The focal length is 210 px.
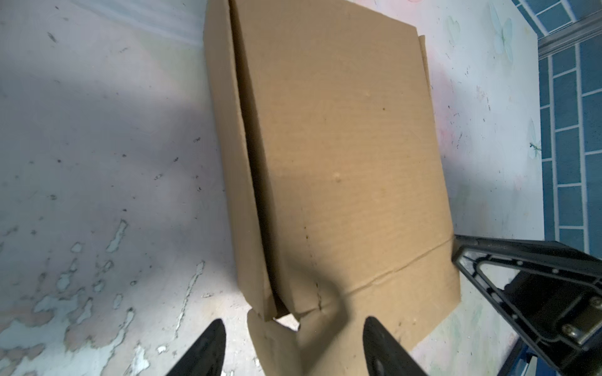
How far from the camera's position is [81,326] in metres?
0.11

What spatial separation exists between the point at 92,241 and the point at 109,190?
0.084 feet

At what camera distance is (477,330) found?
1.022 ft

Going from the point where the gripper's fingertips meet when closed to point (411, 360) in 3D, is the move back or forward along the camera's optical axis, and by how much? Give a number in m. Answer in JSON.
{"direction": "back", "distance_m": 0.026}

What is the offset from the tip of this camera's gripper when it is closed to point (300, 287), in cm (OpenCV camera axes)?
(0.4, -1.8, -0.2)

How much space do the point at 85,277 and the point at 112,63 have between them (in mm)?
107

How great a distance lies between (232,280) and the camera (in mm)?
142

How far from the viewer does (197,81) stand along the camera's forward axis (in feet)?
0.44

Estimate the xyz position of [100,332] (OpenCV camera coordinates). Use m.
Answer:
(-0.100, 0.061, 0.110)

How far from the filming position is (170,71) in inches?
5.06

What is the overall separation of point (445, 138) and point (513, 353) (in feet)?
1.23

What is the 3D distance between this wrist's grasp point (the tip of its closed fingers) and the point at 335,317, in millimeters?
21

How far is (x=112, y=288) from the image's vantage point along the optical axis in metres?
0.11

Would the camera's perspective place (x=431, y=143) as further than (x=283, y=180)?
Yes

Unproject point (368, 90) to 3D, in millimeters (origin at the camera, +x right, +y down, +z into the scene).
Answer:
(45, -63, 125)

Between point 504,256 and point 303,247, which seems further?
point 504,256

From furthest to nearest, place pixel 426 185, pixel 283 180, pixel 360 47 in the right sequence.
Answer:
pixel 426 185
pixel 360 47
pixel 283 180

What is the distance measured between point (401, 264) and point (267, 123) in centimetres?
10.6

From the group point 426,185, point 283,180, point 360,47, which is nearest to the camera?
point 283,180

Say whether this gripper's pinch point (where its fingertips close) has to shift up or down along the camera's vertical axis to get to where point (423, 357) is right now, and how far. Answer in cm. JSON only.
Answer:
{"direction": "down", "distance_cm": 11.2}

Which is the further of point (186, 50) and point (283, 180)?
point (186, 50)

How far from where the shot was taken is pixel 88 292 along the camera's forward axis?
0.11 m

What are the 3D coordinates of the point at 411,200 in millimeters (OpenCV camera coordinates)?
(76, -3, 136)

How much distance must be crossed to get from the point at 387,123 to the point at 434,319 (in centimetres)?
12.4

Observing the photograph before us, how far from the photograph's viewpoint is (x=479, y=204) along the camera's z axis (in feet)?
1.07

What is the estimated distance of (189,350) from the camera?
74 millimetres

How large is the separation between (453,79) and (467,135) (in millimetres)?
78
